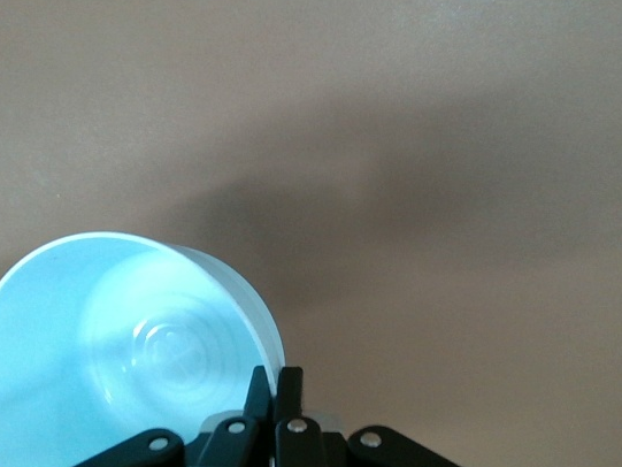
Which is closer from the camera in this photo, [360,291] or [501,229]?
[501,229]

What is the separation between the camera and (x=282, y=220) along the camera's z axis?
33.8cm

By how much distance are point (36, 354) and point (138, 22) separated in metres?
0.238

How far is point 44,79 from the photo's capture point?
0.337m

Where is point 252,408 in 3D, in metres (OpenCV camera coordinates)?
(-0.017, 0.051, 0.129)

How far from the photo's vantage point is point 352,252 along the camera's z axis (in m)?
0.335

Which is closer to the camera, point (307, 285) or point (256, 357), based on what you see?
point (256, 357)

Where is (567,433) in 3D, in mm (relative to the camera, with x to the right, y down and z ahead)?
(203, 158, 353)

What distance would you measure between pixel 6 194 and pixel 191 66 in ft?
0.704

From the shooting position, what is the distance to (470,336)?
34.0cm

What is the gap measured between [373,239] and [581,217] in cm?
13.8

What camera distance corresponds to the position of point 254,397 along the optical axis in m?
0.137

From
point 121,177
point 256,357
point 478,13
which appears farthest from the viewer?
point 121,177

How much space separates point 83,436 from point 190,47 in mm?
246

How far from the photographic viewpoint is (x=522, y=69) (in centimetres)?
26.8

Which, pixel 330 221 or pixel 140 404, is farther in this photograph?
pixel 330 221

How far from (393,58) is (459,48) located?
4.0cm

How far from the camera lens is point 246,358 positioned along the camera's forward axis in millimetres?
193

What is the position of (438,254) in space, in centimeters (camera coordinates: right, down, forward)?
(9.2, 1.5, 32.1)

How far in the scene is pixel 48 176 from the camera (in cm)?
36.8

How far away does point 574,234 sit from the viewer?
29.6cm

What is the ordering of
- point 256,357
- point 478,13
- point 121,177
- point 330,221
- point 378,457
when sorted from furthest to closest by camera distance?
point 121,177
point 330,221
point 478,13
point 256,357
point 378,457

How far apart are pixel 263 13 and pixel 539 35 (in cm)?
17.0
